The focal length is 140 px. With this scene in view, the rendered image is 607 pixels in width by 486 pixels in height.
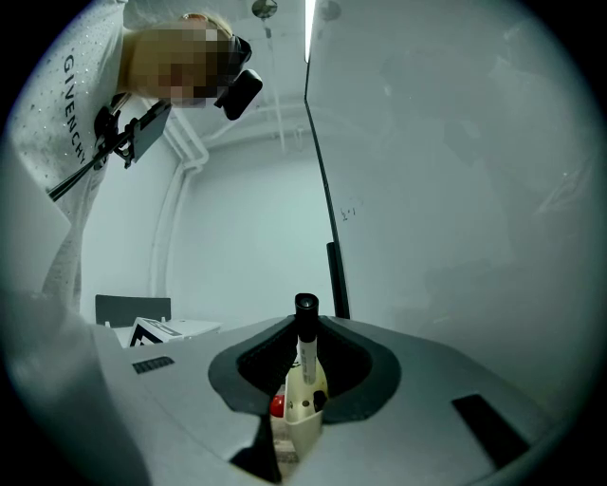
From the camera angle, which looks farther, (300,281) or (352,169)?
(300,281)

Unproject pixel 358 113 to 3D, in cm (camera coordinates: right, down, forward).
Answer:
(6.3, -15.2, 13.1)

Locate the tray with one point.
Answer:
(296, 418)

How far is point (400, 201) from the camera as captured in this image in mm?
98

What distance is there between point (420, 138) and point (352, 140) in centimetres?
11.1

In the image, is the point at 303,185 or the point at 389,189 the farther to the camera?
the point at 303,185

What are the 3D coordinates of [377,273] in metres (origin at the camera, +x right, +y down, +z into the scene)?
(0.075, 0.033, 0.138)

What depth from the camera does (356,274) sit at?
0.19 meters

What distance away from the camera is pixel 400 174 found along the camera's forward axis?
0.09m

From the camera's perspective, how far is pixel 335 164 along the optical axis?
0.749ft

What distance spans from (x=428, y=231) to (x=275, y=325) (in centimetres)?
12.1

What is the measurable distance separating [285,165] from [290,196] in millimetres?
551

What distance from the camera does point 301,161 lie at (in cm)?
195.9

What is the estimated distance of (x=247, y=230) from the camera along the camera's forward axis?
1.67 metres

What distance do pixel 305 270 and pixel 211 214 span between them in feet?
4.75

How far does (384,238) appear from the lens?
0.12m

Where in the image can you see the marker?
[304, 352]

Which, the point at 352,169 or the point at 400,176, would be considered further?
the point at 352,169

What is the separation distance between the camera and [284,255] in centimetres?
159.5
